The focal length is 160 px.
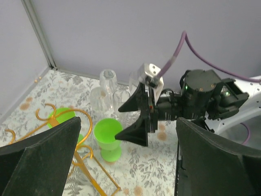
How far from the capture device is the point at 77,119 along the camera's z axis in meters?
0.142

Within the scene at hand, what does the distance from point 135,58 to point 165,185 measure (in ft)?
1.757

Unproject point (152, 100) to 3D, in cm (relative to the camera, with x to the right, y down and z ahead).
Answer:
(4.3, 0.1, 32.8)

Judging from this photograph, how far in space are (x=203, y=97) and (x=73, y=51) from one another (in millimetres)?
710

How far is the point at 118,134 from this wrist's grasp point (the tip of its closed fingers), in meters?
0.228

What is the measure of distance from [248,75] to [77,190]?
805mm

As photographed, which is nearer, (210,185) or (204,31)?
(210,185)

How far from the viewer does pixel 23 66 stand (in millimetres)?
720

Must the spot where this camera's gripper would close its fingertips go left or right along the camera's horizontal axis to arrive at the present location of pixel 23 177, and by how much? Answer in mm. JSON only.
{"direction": "left", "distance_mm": 45}

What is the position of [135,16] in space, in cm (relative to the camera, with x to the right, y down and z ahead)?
(1.6, -31.9, 60.3)

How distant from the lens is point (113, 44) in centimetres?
71.7

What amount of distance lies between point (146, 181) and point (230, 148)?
1.683 ft

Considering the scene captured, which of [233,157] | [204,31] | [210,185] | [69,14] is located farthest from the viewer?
[69,14]

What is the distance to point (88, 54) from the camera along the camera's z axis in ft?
2.620

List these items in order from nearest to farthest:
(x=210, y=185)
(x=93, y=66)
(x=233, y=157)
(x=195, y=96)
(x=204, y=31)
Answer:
(x=233, y=157), (x=210, y=185), (x=195, y=96), (x=204, y=31), (x=93, y=66)

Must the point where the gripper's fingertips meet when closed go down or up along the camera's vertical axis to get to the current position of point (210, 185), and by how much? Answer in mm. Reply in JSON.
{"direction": "down", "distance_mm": 29}

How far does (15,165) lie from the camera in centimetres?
6.6

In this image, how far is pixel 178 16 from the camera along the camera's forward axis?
22.30 inches

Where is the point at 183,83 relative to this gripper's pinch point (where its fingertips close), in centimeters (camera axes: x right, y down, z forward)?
(10.4, -5.0, 15.3)

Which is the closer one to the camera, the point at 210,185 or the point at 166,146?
the point at 210,185

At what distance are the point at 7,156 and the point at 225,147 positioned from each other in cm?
9.9

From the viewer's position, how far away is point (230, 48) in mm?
609

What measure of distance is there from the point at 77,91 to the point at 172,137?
482 millimetres

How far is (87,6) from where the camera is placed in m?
0.617

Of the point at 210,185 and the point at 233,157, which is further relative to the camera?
the point at 210,185

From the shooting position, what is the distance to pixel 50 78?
2.652ft

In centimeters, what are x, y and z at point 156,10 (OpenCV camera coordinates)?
(9.1, -32.4, 56.9)
